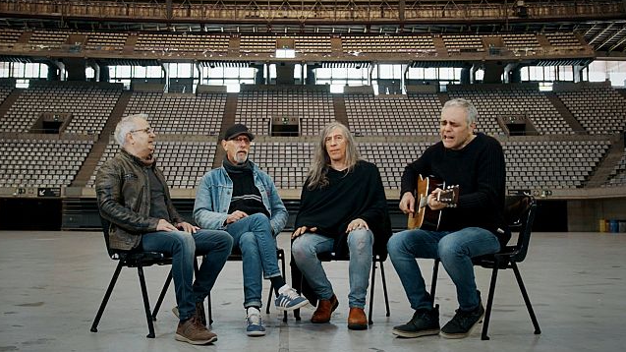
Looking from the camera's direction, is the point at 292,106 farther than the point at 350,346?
Yes

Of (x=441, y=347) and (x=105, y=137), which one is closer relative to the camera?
(x=441, y=347)

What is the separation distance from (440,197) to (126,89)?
98.9ft

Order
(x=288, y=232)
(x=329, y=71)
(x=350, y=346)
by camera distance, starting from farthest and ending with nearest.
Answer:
(x=329, y=71)
(x=288, y=232)
(x=350, y=346)

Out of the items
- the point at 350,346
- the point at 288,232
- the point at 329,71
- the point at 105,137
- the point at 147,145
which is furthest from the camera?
the point at 329,71

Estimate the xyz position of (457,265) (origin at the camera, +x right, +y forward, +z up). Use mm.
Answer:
(903, 3742, -561)

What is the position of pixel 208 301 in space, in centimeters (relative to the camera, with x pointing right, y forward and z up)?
(-75, 430, -90)

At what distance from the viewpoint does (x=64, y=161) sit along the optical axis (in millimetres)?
24336

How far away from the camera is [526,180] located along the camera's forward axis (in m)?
23.5

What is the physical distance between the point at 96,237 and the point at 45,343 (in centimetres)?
1490

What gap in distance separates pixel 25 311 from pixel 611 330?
4058 mm

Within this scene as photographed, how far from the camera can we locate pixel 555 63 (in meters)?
30.1

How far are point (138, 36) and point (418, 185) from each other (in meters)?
29.2

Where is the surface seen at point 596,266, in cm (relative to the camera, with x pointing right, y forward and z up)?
(392, 831, -126)

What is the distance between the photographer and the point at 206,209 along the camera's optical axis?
440cm

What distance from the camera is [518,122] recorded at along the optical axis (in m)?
28.1

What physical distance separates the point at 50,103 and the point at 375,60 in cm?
1604

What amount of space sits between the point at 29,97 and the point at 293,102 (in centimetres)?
1297

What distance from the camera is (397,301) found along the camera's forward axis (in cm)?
524

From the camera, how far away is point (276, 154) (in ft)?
83.1

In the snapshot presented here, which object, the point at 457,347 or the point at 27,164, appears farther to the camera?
the point at 27,164

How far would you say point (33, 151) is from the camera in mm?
24838

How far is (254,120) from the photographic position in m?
28.2
